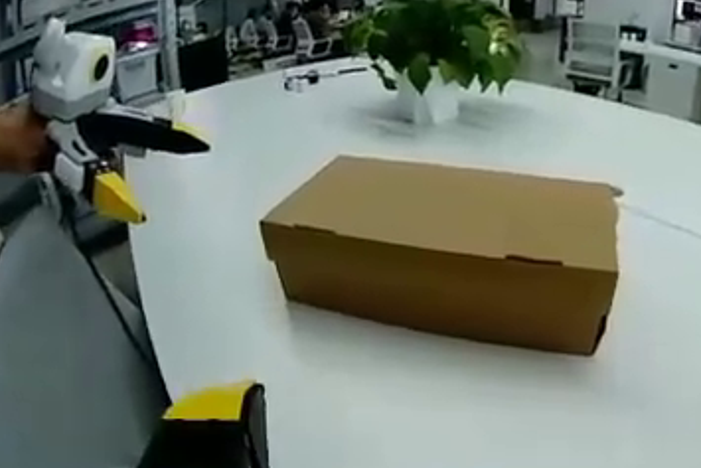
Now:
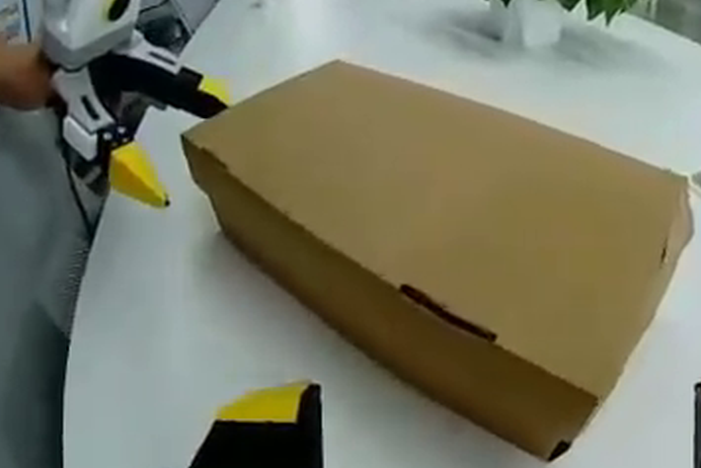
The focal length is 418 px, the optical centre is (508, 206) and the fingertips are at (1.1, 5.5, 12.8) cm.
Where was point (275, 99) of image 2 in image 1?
[318, 186]
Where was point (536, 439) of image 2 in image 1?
[579, 340]
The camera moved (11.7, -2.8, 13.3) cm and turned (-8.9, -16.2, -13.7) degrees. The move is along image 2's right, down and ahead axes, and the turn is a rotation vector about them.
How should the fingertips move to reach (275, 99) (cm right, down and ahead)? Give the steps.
In image 1: (318, 186)
Lens distortion: too large to triangulate
Depth ≈ 26.3 cm
Right of the camera ≈ -16.9 cm
Down from the camera ≈ -7.8 cm
From the fingertips = (right, down, depth) − fingertips = (-16.9, -7.8, 26.3) − (1.1, 5.5, 12.8) = (-18.0, -13.3, 13.5) cm
If I closed now, would that point be between the fingertips? no
